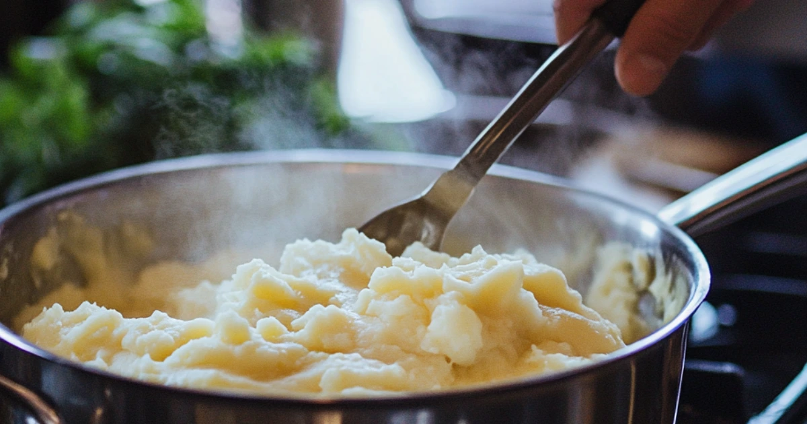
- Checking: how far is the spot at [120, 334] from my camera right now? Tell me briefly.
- About 35.7 cm.
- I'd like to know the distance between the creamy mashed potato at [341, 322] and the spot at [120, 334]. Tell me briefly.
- 7.1 cm
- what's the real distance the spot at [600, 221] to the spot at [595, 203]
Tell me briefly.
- Roughly 0.8 cm in a straight line.
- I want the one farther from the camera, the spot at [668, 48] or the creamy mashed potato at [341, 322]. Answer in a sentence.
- The spot at [668, 48] is farther.
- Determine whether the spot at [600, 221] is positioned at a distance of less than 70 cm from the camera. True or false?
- True
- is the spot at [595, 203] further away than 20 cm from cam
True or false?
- True
